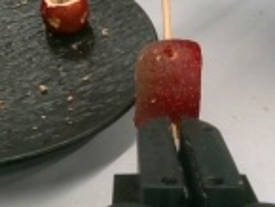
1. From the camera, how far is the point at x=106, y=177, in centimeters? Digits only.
19.6
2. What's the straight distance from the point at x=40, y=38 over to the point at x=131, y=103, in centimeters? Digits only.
9.3
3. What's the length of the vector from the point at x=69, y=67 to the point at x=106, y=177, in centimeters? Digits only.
7.7
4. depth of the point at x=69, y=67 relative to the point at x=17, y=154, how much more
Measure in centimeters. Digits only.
7.1
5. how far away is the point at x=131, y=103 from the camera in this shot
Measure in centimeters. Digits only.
20.6
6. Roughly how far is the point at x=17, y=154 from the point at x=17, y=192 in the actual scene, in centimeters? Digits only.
2.4
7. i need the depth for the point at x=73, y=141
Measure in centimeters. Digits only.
18.2
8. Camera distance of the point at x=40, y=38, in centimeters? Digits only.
26.5
